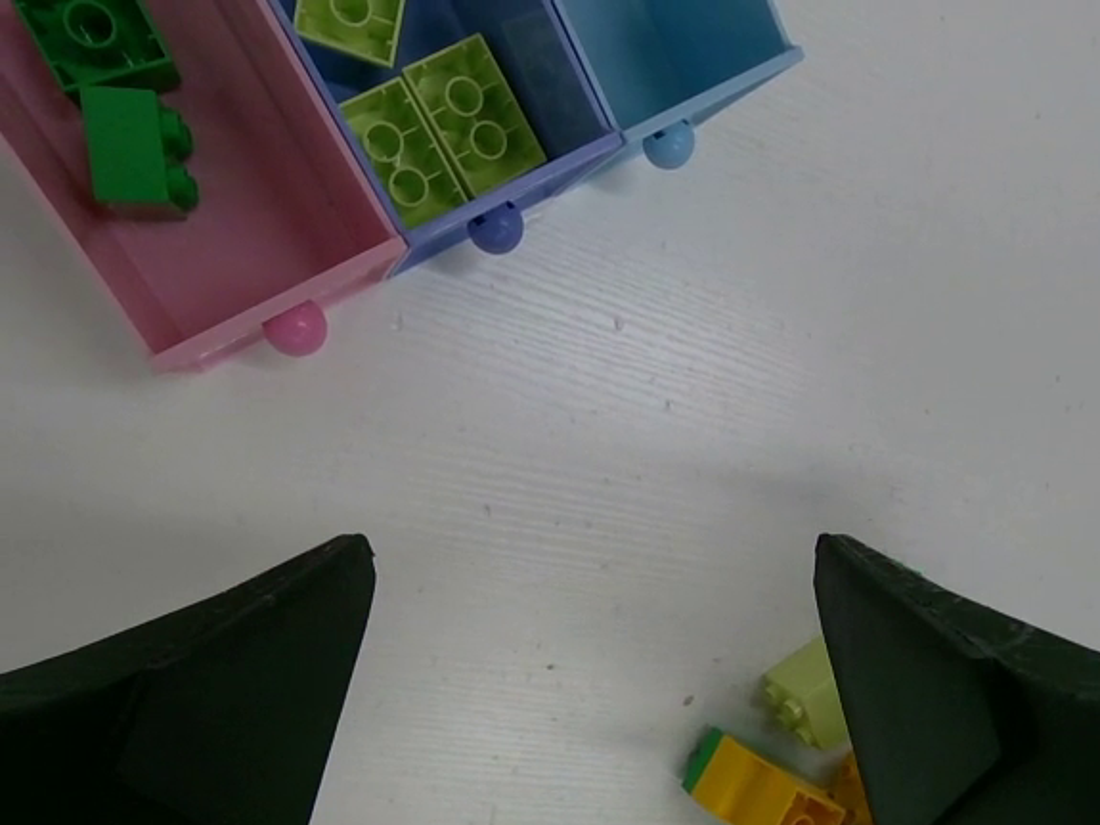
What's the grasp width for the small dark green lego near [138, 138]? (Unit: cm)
3.1
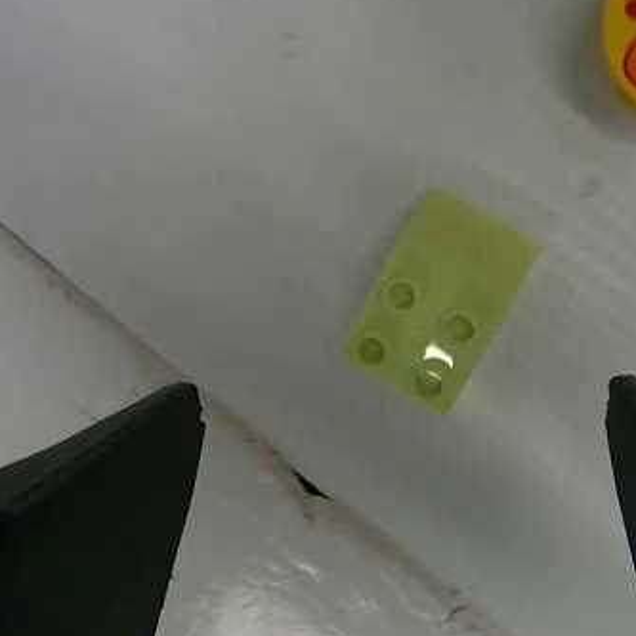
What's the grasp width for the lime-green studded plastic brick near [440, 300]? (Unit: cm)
3.2
